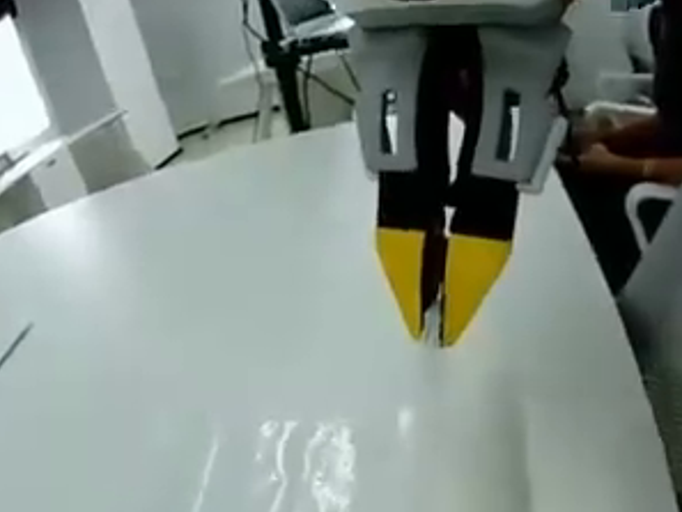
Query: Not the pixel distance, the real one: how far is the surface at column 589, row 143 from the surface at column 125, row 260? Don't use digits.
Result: Ninety-five centimetres.
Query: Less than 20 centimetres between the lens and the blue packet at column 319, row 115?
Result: Not visible.
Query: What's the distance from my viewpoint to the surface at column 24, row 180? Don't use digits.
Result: Two hundred sixty centimetres.
